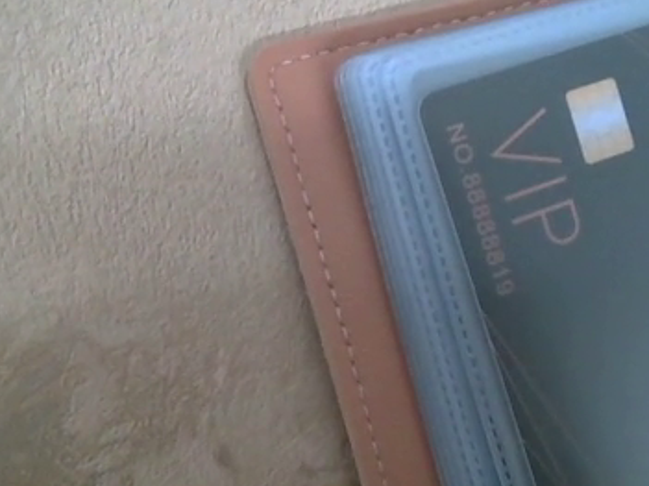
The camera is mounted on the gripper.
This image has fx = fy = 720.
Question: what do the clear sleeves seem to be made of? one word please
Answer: plastic

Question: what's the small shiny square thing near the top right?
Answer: a metallic card chip

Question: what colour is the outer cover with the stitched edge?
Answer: it's a reddish-brown colour.

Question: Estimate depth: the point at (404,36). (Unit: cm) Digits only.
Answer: 11.3

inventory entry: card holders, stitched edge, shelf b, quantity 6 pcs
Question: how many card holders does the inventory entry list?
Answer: the entry lists 6 pcs.

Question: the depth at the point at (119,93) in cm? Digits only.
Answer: 10.4

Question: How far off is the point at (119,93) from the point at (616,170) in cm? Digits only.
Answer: 7.3

